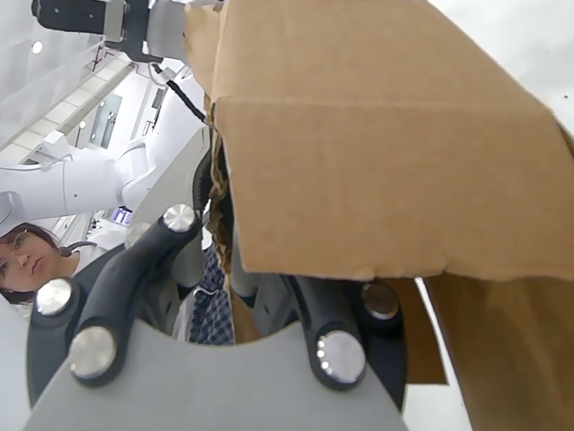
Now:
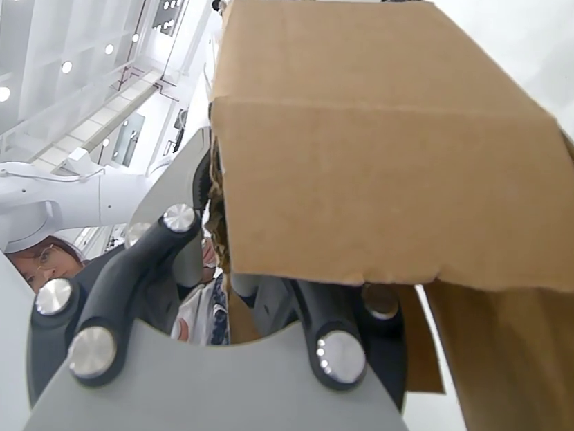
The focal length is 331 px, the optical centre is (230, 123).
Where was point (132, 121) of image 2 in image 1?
[109, 102]
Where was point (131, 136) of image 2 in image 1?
[109, 117]
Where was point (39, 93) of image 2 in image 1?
[9, 75]
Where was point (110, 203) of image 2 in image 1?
[76, 192]
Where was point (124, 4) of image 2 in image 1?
out of view
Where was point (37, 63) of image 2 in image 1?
[5, 44]
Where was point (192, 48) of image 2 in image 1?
hidden
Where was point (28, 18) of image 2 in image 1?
out of view
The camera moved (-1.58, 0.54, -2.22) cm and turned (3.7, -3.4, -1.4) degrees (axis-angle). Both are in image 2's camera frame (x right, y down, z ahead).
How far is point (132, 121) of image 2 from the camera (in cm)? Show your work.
Match in image 1: (109, 102)
Lens distortion: small
Corrected for the turn = (109, 102) rotated by (-3.7, 3.4, 1.4) degrees = (131, 121)
Shift in x = 131 - 132 = -1 px, too small to triangulate
Depth: about 632.5 cm
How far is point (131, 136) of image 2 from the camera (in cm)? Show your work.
Match in image 1: (109, 117)
Lens distortion: small
Corrected for the turn = (109, 117) rotated by (-3.7, 3.4, 1.4) degrees = (131, 136)
Shift in x = 131 - 131 = 0 px, too small to triangulate
Depth: about 627.6 cm
